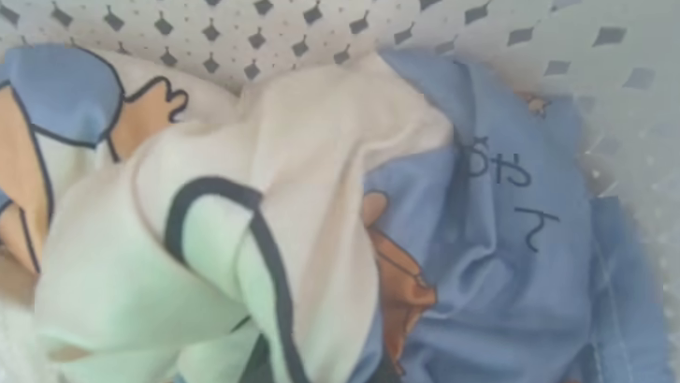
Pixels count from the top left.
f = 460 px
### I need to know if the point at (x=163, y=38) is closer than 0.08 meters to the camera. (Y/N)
N

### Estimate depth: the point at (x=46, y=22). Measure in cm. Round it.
Approx. 10 centimeters

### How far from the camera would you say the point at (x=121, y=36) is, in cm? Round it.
Approx. 11 centimeters

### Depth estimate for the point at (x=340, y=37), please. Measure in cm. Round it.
Approx. 12 centimeters

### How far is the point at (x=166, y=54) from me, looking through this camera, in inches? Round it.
Approx. 5 inches

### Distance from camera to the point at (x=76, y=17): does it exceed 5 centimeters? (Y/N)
Y

